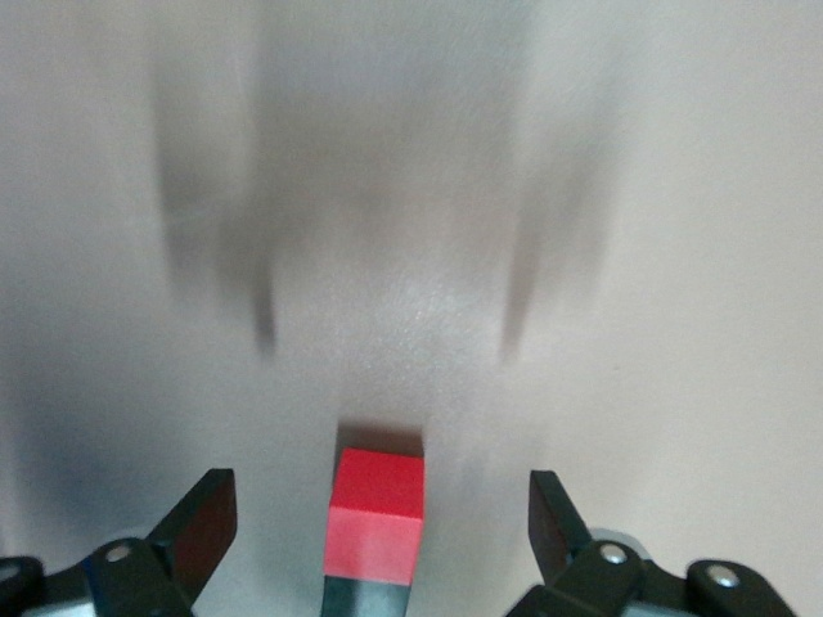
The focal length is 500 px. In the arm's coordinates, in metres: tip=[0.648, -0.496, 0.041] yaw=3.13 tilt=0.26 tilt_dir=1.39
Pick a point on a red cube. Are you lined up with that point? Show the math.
Red cube: at (377, 514)
Going straight down, the gripper lands at: (385, 491)
Offset right in the picture ~ -0.003 m
Offset up in the picture ~ -0.004 m
Picture right, in the arm's axes = (cos(yaw), sin(yaw)) = (cos(3.13), sin(3.13)) = (-1.000, 0.012)
Picture up, in the arm's axes = (-sin(yaw), cos(yaw)) = (-0.012, -1.000)
Move = offset right * picture right + offset up * picture up = -0.003 * (-1.000, 0.012) + (-0.004) * (-0.012, -1.000) = (0.003, 0.004) m
Target = tip + move = (0.648, -0.496) + (0.003, 0.004) = (0.651, -0.492) m
Length of the move = sqrt(0.003**2 + 0.004**2) = 0.005 m
Lined up (within 0.02 m)? 0.005 < 0.02, so yes
